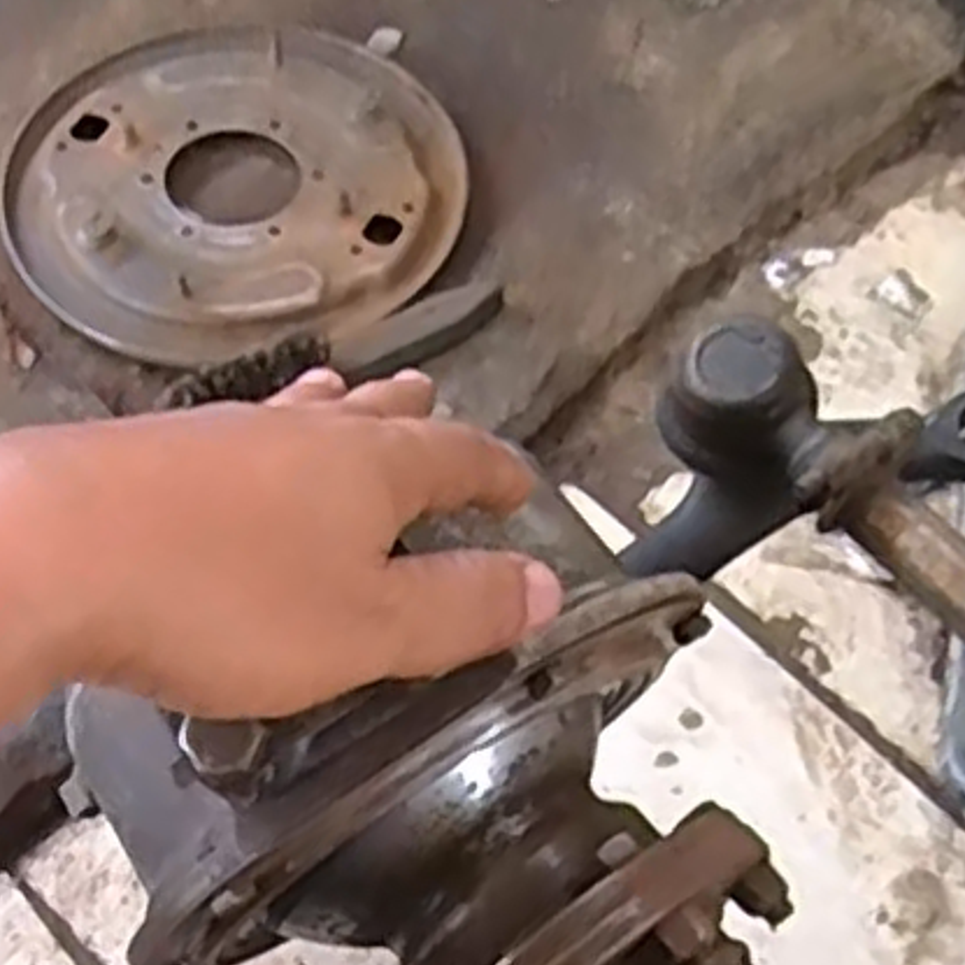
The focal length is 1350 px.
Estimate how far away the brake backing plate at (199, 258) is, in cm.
90.4
